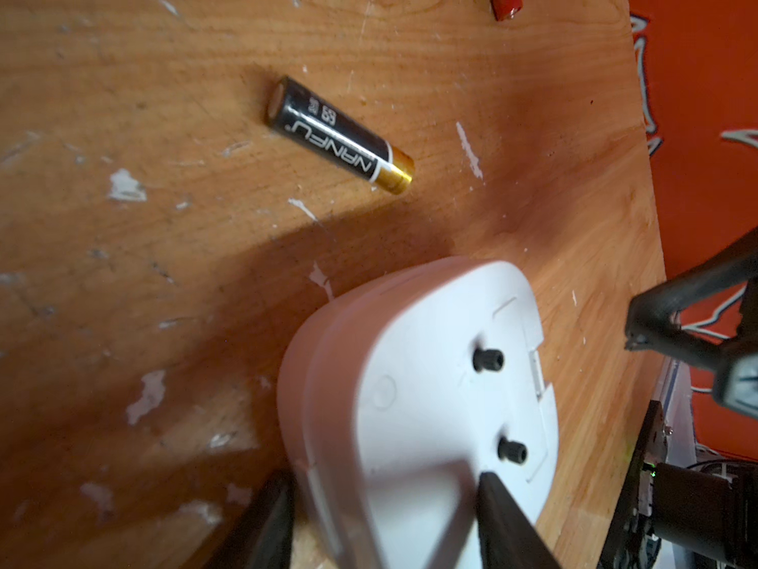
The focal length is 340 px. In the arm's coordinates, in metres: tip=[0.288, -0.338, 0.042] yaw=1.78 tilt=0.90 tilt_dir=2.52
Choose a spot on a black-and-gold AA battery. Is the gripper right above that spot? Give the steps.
Black-and-gold AA battery: at (307, 119)
Going straight down, the gripper lands at: (393, 489)
Error right in the image: about -0.024 m
Error up in the image: about 0.096 m
Image right, in the arm's axes = (cos(yaw), sin(yaw)) = (cos(1.78), sin(1.78)) = (-0.208, 0.978)
Image up, in the arm's axes = (-sin(yaw), cos(yaw)) = (-0.978, -0.208)
Move = error right * image right + error up * image up = -0.024 * (-0.208, 0.978) + 0.096 * (-0.978, -0.208) = (-0.089, -0.043) m
New position = tip + move = (0.288, -0.338) + (-0.089, -0.043) = (0.199, -0.381) m
Length of the move = sqrt((-0.089)^2 + (-0.043)^2) = 0.099 m
Lined up (within 0.02 m)? 0.099 >= 0.02, so no
